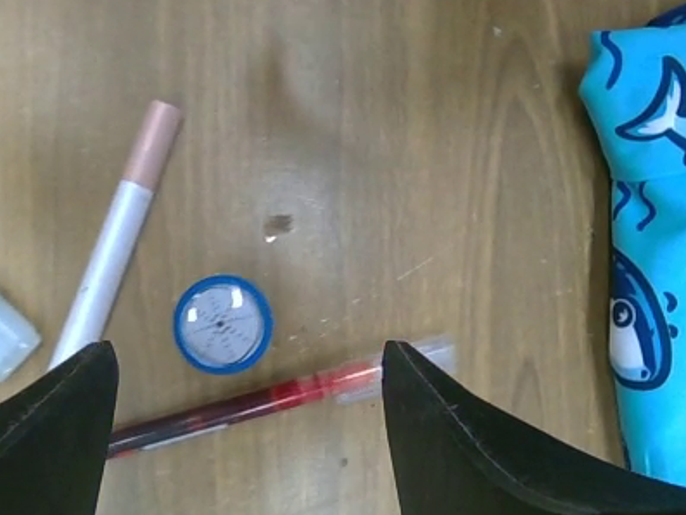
What direction, left or right, puts the gripper in line with the white pen @ (94, 299)?
left
How far ahead, along the approach direction, is the white pen @ (94, 299) from the gripper fingers? Use centimetres. Just the number.
6.3
